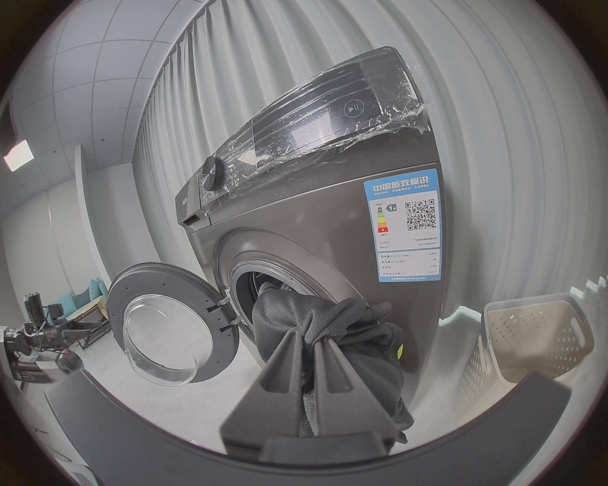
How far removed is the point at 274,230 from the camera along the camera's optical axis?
0.760 feet

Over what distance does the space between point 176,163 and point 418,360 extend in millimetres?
2043

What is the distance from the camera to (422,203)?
4.94 inches

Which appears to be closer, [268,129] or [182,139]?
[268,129]

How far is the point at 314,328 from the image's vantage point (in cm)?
7.7

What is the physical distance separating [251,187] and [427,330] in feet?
0.994

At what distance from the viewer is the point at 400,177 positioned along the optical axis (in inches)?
5.01

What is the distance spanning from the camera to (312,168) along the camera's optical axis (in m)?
0.163

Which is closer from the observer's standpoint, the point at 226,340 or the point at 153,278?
the point at 153,278

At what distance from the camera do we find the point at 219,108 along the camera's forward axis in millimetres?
802

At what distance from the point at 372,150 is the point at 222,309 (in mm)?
504

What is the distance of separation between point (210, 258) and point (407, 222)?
17.28 inches

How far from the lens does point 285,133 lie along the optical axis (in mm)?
160

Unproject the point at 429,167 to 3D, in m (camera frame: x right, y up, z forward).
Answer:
(0.106, 0.064, 0.111)

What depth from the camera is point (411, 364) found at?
0.635 ft

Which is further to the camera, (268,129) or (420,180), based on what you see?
(268,129)

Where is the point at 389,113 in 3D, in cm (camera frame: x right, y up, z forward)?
(6.9, 10.5, 10.3)

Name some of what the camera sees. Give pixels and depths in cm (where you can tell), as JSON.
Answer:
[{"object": "garment", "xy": [330, 329], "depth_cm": 7.8}, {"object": "basket", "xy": [539, 336]}]
